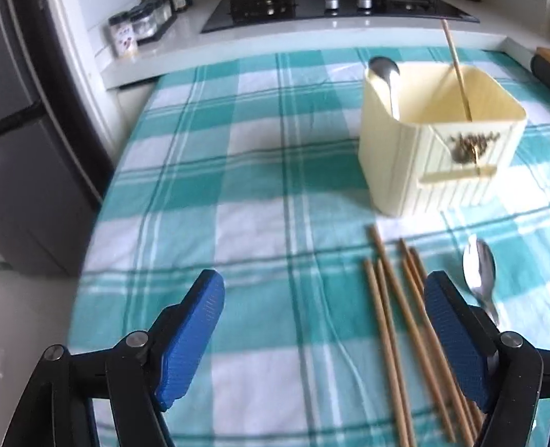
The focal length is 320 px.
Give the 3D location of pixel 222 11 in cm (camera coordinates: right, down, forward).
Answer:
(-17.8, -61.0, 77.1)

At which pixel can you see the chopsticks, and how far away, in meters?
[416,335], 0.246 meters

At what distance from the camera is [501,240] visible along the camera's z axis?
11.32 inches

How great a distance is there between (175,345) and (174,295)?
9.61 inches

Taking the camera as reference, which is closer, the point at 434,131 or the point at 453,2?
the point at 434,131

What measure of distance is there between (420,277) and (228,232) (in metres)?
0.21

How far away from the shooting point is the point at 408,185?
0.944ft

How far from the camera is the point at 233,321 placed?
0.28m

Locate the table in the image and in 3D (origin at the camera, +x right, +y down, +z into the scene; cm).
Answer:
[248, 180], at (-3.4, -5.3, 39.6)

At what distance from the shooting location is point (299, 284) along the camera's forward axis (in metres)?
0.30

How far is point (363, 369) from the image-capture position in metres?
0.24

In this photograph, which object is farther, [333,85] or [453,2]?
[453,2]

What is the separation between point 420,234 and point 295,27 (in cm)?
54.7

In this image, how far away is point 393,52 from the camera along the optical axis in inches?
22.93

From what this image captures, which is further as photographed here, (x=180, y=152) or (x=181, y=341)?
(x=180, y=152)

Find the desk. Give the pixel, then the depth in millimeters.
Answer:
(248, 211), 364 millimeters

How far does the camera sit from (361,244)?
0.32 metres

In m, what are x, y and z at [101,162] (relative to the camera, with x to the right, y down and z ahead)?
(-0.466, -0.146, 0.743)

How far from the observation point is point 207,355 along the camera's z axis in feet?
0.88

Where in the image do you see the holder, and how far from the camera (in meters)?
(438,139), 0.242 meters

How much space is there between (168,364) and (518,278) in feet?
1.09
